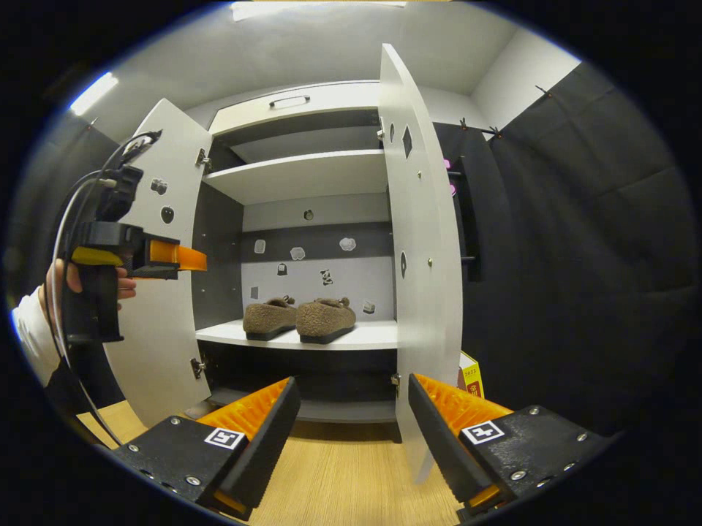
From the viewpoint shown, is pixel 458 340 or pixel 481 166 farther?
pixel 481 166

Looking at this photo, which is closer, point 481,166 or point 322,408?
point 322,408

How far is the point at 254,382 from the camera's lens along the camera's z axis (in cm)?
54.7

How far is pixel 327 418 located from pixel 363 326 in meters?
0.271

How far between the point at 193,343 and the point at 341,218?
569mm

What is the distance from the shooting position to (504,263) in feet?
2.465

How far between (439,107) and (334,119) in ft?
4.700

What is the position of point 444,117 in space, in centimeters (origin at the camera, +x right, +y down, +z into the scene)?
(67.8, -120.6, 128.5)

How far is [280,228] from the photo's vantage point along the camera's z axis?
708 millimetres

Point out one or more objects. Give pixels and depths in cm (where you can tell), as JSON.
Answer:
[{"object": "yellow box", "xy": [470, 376], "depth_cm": 41.2}, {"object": "wooden floor", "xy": [340, 482]}]

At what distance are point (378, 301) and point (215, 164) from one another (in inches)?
25.38

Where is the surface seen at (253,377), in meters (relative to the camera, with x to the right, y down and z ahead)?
(-0.292, 0.387, 0.579)

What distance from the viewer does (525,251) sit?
73.0 cm

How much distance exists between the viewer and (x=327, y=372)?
0.623 metres

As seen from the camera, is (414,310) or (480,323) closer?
(414,310)

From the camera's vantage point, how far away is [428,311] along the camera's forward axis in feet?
0.687

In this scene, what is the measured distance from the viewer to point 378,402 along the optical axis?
1.470 ft

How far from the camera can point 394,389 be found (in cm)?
50.7
